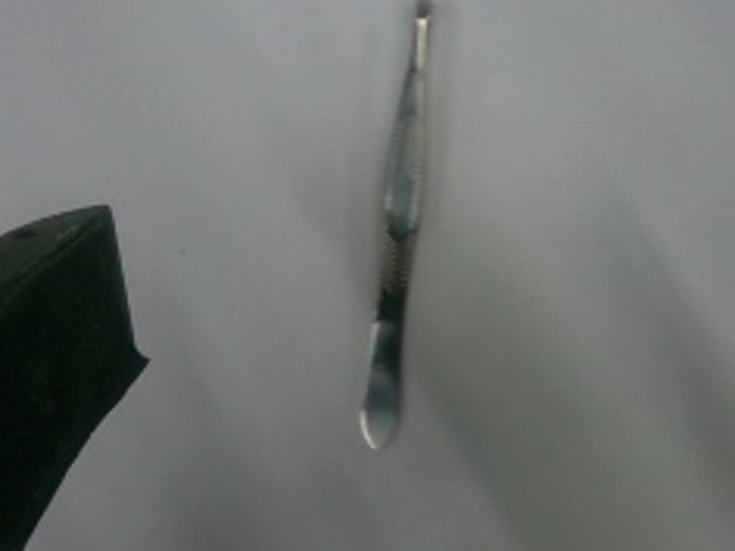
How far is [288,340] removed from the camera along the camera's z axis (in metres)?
0.137

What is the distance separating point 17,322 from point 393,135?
8.1 cm

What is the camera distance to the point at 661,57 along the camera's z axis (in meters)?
0.125

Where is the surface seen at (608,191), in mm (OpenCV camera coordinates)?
(47, -16, 128)

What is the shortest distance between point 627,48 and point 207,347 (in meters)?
0.102

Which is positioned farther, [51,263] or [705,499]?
[705,499]

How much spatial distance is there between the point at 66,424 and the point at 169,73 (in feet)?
0.269

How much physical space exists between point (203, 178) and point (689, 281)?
0.319ft

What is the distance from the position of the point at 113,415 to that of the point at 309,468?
0.041 meters

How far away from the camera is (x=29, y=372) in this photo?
0.235 feet

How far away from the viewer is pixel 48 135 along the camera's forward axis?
0.140 meters

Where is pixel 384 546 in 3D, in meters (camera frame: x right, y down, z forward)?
(0.004, 0.053, 0.136)

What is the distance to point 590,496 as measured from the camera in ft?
0.429

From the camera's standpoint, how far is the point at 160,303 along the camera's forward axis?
5.49 inches

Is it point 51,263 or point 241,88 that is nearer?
point 51,263

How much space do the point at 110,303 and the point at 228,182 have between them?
5.3cm

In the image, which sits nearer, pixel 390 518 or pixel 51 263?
pixel 51 263

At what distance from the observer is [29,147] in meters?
0.141

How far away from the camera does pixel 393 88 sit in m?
0.132

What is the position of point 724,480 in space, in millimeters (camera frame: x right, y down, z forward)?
(68, 39, 127)

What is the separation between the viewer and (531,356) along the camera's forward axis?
0.429 feet
